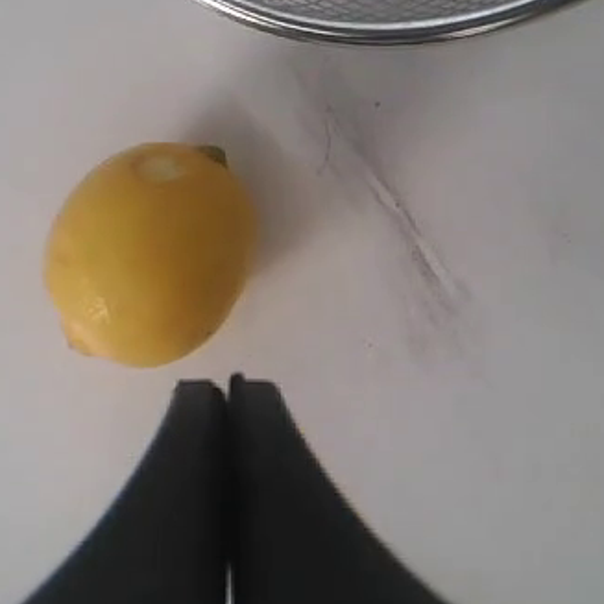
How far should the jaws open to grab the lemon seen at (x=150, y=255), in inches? Approximately 2.4 inches.
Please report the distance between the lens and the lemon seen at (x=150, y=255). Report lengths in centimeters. It's 23.6 centimeters away.
